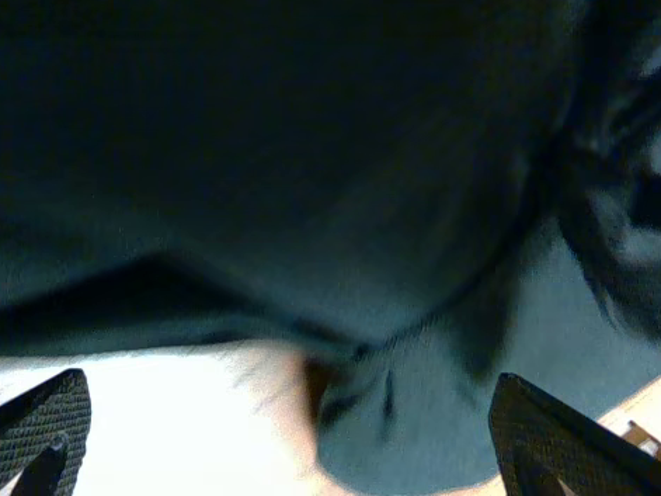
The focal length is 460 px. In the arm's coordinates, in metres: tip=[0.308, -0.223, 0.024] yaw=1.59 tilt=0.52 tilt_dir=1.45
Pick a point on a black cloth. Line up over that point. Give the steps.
Black cloth: at (86, 198)
Where the gripper would land: (222, 312)
Error right in the picture ≈ -0.027 m
Error up in the picture ≈ 0.039 m
Picture right, in the arm's axes = (cos(yaw), sin(yaw)) = (cos(1.59), sin(1.59)) = (-0.019, 1.000)
Picture up, in the arm's axes = (-sin(yaw), cos(yaw)) = (-1.000, -0.019)
Move = error right * picture right + error up * picture up = -0.027 * (-0.019, 1.000) + 0.039 * (-1.000, -0.019) = (-0.038, -0.028) m
Target = tip + move = (0.308, -0.223) + (-0.038, -0.028) = (0.270, -0.251) m
Distance to move = sqrt((-0.038)^2 + (-0.028)^2) = 0.047 m
Lined up already (within 0.02 m)? 0.047 >= 0.02, so no
